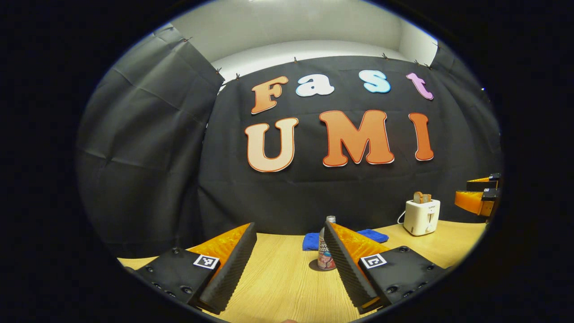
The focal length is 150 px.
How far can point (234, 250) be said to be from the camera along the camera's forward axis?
3.52 inches

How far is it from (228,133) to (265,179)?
421mm

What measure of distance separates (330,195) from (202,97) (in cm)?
117.2

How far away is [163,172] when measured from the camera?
0.545 metres

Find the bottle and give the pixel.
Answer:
(326, 244)

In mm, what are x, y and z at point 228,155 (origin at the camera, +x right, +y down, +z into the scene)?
(-328, -51, 762)

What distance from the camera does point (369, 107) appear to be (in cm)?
61.2

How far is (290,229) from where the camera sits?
2.052ft

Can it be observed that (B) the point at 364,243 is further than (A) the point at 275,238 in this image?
No

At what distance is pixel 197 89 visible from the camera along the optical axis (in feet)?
2.716

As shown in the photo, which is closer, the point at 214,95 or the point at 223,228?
the point at 223,228

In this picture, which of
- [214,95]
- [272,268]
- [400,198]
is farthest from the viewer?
[214,95]

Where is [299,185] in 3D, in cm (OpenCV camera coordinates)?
(5.6, 11.4, 62.7)

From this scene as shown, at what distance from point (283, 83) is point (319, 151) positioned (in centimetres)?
62.3

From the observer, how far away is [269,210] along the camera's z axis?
25.34 inches

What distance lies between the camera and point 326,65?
79.0cm

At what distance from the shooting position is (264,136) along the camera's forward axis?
73.6cm

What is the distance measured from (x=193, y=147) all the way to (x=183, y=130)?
139 millimetres
